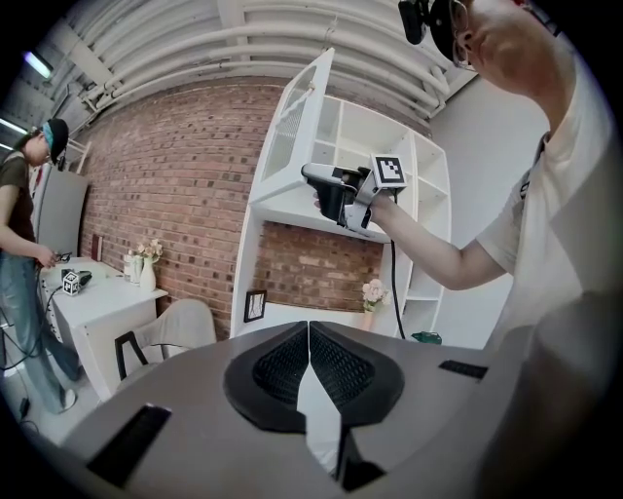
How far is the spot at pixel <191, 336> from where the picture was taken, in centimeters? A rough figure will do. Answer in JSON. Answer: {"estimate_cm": 58}
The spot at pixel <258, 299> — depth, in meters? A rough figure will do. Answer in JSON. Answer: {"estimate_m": 0.68}
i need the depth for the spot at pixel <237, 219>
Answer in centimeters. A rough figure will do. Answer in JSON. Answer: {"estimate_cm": 78}
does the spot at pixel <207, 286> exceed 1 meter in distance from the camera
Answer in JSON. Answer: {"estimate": false}
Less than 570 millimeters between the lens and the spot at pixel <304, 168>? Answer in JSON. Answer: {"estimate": true}
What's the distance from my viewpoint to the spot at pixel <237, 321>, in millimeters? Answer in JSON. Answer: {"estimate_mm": 513}
